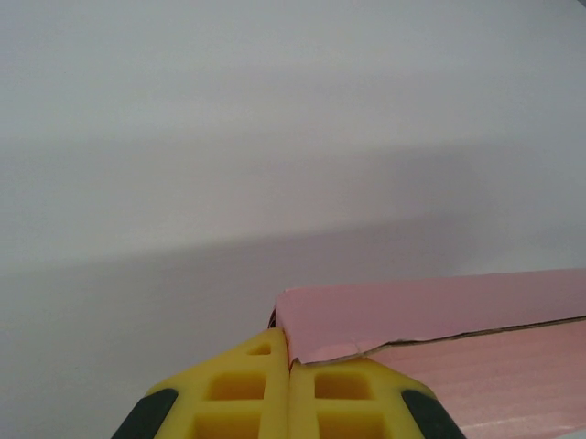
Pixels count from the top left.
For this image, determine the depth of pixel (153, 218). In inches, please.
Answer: 8.5
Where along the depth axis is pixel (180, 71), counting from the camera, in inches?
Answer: 11.2
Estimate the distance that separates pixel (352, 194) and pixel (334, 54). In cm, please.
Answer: 16.6
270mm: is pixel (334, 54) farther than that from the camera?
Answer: Yep
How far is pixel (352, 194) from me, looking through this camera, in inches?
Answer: 10.4
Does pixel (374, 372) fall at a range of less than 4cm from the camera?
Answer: Nope
